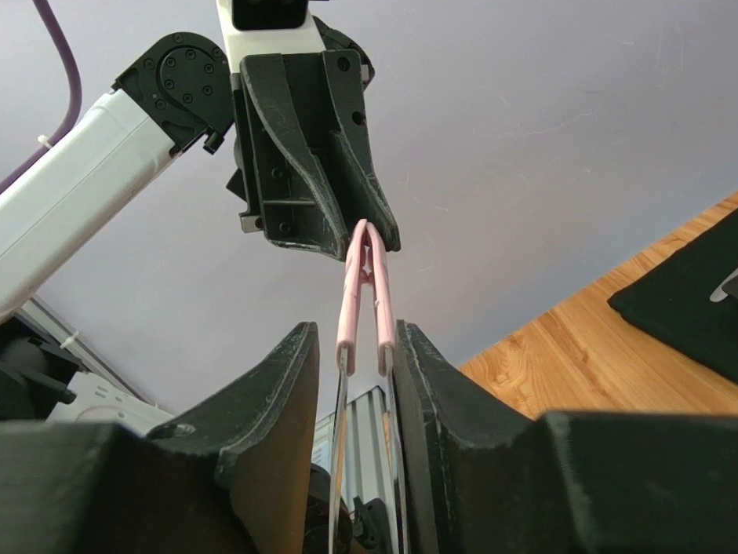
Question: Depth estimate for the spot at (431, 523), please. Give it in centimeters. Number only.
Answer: 6.6

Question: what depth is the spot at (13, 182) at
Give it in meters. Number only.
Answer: 0.329

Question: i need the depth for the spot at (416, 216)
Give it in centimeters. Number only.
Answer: 66.7

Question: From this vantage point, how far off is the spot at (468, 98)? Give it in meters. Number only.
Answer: 0.617

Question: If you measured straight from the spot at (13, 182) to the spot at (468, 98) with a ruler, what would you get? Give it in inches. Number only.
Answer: 19.1

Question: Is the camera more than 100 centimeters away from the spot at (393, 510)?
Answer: No

